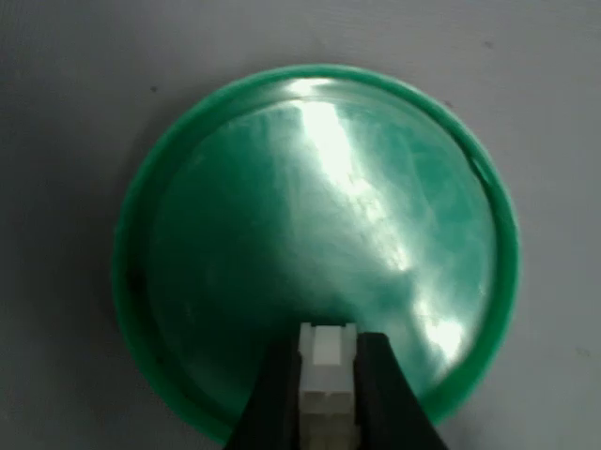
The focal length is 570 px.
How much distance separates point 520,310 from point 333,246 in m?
0.049

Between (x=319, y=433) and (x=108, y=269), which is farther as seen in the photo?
(x=108, y=269)

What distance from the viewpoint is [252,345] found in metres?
0.126

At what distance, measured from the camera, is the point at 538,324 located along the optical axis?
0.136 metres

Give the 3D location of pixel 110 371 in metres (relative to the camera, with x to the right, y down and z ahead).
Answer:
(-0.041, 0.031, 0.124)

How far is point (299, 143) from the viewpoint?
11.9 cm

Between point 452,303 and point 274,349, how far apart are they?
47mm

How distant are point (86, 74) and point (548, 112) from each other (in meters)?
0.098

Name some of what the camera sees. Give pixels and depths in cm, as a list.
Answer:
- white terminal (328, 375): 10.0 cm

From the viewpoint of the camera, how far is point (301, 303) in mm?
126

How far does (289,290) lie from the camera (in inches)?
4.91

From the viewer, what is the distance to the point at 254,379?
12.7 cm

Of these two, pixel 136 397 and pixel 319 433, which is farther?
pixel 136 397

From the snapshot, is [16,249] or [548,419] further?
[548,419]

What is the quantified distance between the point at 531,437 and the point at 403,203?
0.068 m

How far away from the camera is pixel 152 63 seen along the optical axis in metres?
0.114

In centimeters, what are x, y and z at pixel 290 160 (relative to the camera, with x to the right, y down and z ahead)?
(-0.2, -1.4, 12.0)

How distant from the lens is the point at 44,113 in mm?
113
